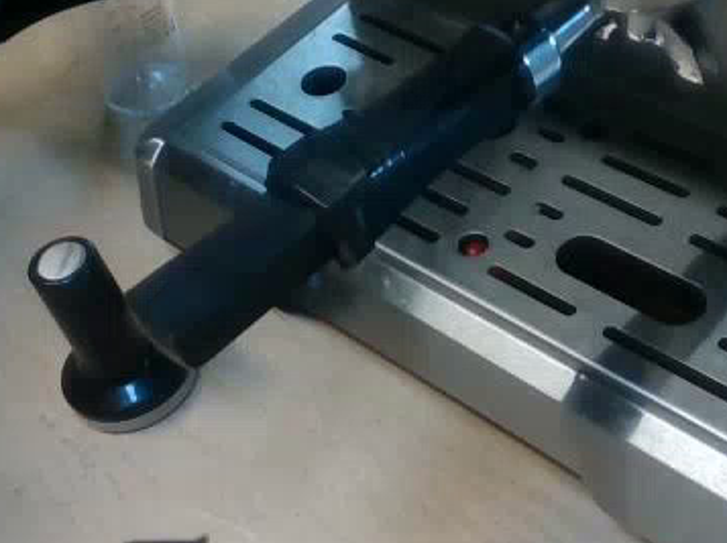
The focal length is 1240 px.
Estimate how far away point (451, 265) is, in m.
0.42
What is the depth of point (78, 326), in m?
0.44
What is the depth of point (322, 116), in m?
0.48
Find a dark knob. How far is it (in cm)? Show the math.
Position in the image: (121, 381)
Endpoints: (30, 260), (156, 420)
Apparent size = √((156 − 30)² + (420 − 260)²) = 204 px
Real size ≈ 7.4 cm
Depth = focal length × real size ÷ apparent size = 1240 × 7.4 ÷ 204 = 45.0 cm
